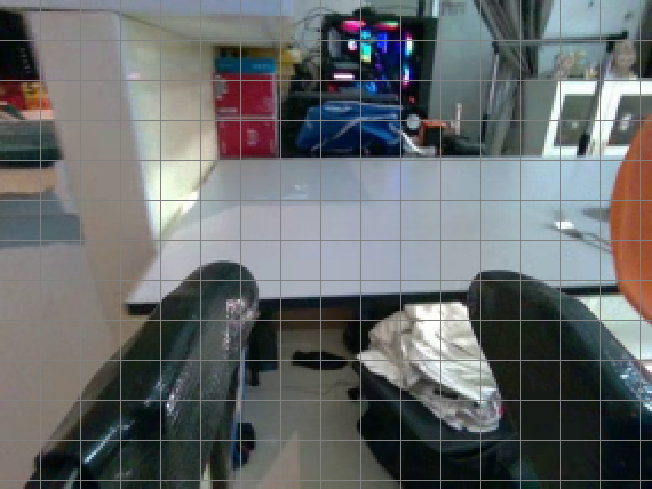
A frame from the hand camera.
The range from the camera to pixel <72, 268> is 21.8 inches.
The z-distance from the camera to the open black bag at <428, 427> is 35.4 inches.
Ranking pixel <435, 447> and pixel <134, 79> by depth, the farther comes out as pixel <435, 447>.
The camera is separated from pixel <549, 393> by 2.8 inches.
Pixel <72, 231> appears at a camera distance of 20.9 inches.
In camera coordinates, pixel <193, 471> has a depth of 2.7 inches.
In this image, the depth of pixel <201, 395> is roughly 2.7 inches.
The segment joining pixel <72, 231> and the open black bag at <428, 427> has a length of 30.7 inches.
